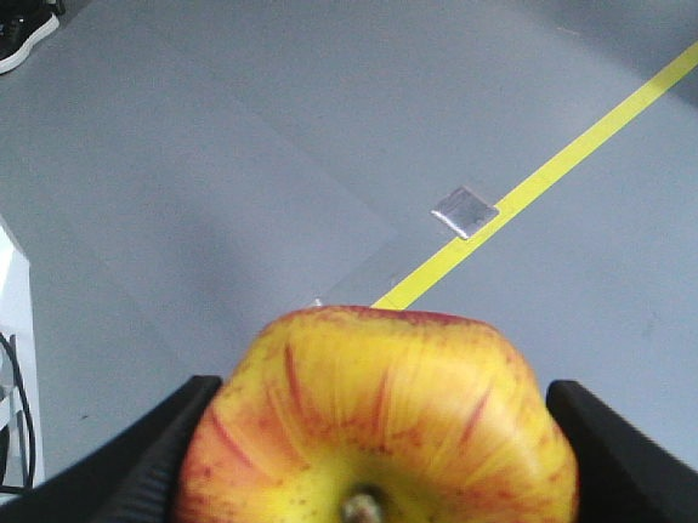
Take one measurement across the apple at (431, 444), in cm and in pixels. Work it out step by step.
True size ≈ 6.1 cm
Endpoints: (189, 444), (568, 444)
Size in pixels = 568 − 189 = 379 px
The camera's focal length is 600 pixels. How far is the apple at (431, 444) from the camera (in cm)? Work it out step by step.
Distance = focal length × true size ÷ size in pixels = 600 × 6.1 ÷ 379 = 9.7 cm
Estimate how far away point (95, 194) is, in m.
1.478
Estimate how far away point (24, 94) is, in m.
1.715
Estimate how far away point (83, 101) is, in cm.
167.6
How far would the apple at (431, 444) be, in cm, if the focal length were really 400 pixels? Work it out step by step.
Distance = focal length × true size ÷ size in pixels = 400 × 6.1 ÷ 379 = 6.4 cm
